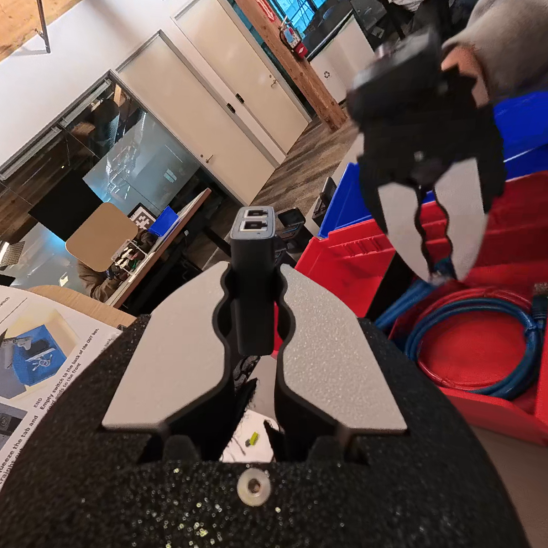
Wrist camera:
Q1. Find the distance between the spot at (244, 2) and the camera. Give it in cm.
A1. 317.4

Q2. What is the depth value of the spot at (360, 410), in cm?
A2. 6.7

Q3. Is the camera more than 30 cm away from the spot at (231, 343)? Return a boolean.
A3. true

Q4. dist the spot at (208, 234) to the spot at (231, 343), in cm?
A4. 173.8

Q5. Depth estimate for the spot at (208, 234), please. Give it in cm.
A5. 221.0

Q6. I want to know how far the spot at (376, 394) is from the camera. Give it in cm.
A6. 7.1

Q7. Is the gap between the camera and the spot at (234, 326) smaller than 100 cm? Return a boolean.
A7. true

Q8. Estimate how far from the lens the spot at (348, 210) is. Give it in cm.
A8. 55.1

